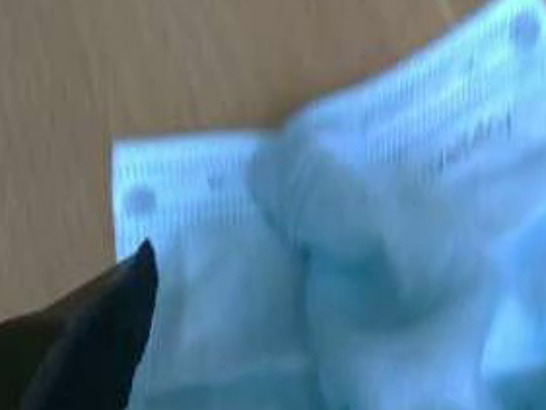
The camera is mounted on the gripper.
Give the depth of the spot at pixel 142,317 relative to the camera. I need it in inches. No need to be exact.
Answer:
About 5 inches
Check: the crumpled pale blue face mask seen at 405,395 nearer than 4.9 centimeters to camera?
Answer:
No
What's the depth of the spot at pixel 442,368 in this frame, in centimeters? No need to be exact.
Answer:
About 12 centimeters
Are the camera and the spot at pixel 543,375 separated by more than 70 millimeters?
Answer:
Yes
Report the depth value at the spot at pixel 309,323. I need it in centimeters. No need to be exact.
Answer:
About 13 centimeters
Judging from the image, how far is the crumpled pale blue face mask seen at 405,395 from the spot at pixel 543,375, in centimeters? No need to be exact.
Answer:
About 3 centimeters
